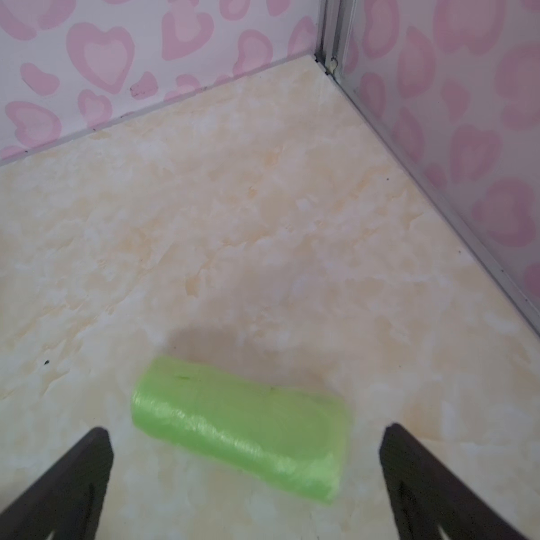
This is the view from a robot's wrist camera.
Work out how long the green roll at (x=278, y=432) is.
1. 8 cm 2. 14 cm

2

